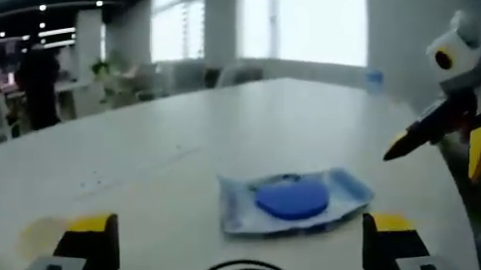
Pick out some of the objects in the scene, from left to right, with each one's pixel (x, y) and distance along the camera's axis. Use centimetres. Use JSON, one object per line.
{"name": "green potted plant", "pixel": [100, 68], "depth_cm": 254.5}
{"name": "white chair", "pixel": [248, 72], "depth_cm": 256.3}
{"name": "blue wet wipes pack", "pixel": [275, 204], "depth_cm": 26.0}

